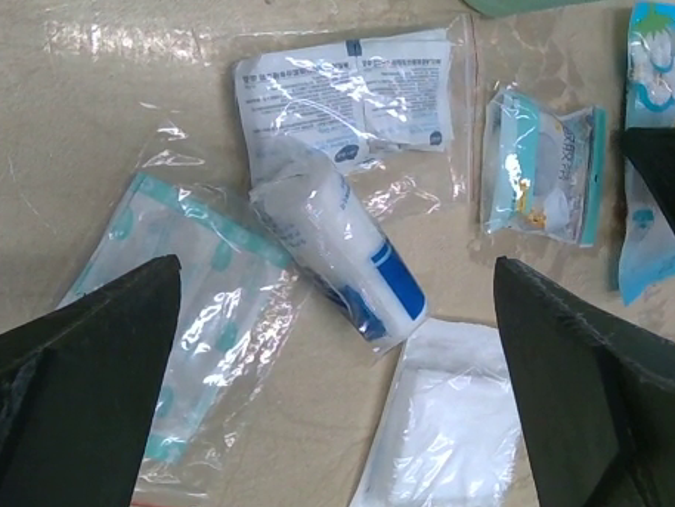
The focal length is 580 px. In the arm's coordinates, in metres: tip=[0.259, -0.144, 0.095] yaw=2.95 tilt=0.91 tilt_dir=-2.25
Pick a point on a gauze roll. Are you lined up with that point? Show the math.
Gauze roll: at (306, 204)
Spot straight below the gripper: (235, 226)
Offset right in the image ≈ 0.014 m
Offset up in the image ≈ 0.011 m
Image right, in the arm's axes = (cos(yaw), sin(yaw)) = (cos(2.95), sin(2.95)) = (-0.982, 0.190)
Image up, in the arm's axes = (-sin(yaw), cos(yaw)) = (-0.190, -0.982)
Move = offset right · image right + offset up · image up = 0.014 · (-0.982, 0.190) + 0.011 · (-0.190, -0.982) = (-0.016, -0.008) m
Target = tip + move = (0.259, -0.144) + (-0.016, -0.008) = (0.243, -0.152) m
Length of the move = √((-0.016)² + (-0.008)²) = 0.018 m
Lined up (within 0.02 m)? 0.018 < 0.02, so yes
